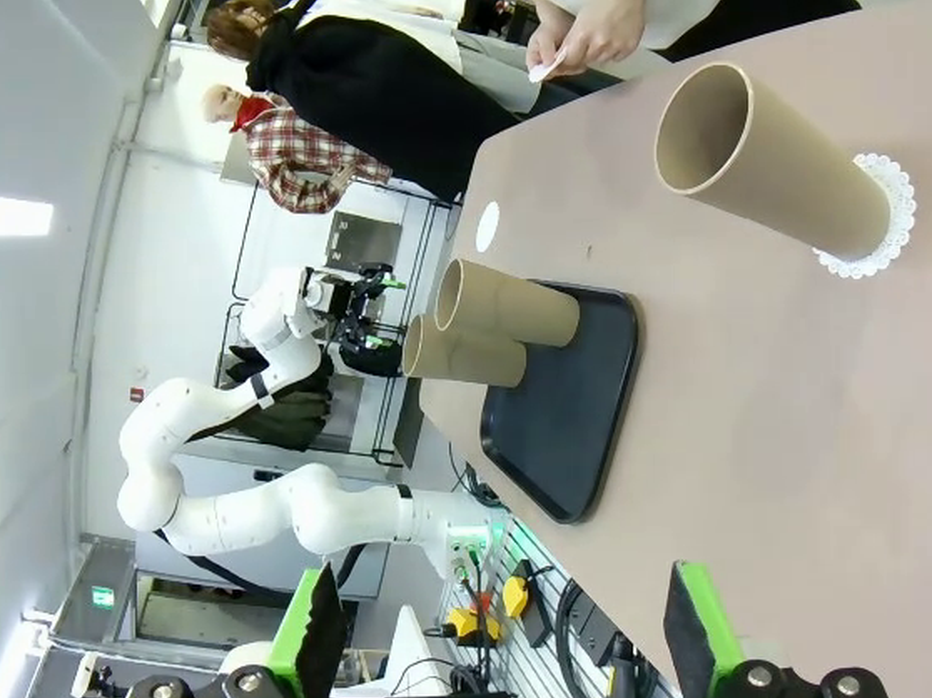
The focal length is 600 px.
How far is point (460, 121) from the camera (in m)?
1.828
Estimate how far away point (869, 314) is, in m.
0.352
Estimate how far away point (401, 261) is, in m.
4.389
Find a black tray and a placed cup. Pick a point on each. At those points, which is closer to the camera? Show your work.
Black tray: pixel (547, 428), depth: about 75.2 cm
Placed cup: pixel (491, 303), depth: about 66.0 cm
Depths: 66.0 < 75.2
Answer: placed cup
